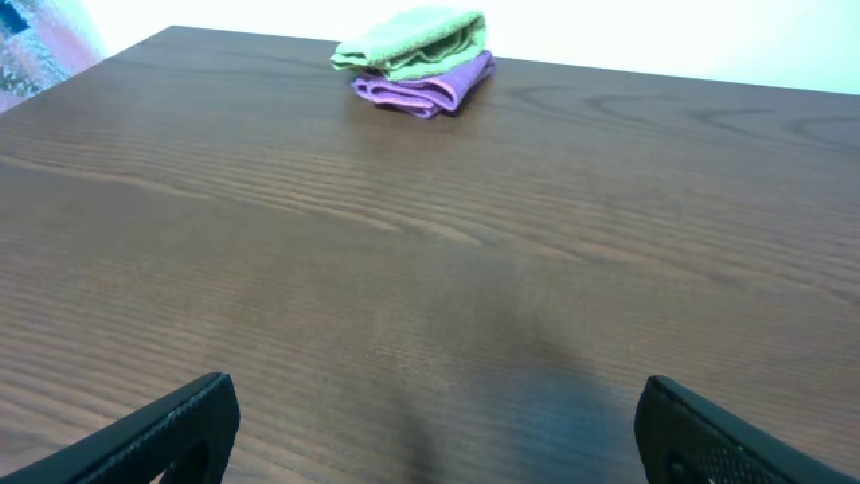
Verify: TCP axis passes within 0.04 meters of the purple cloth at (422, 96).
Yes
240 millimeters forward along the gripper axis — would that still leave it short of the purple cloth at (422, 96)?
Yes
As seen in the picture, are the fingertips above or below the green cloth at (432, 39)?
In the picture, the fingertips are below the green cloth at (432, 39).
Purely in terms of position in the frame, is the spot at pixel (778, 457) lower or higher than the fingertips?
The spot at pixel (778, 457) is lower in the frame.
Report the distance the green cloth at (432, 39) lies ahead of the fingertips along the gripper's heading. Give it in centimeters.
41 centimeters in the pointing direction.
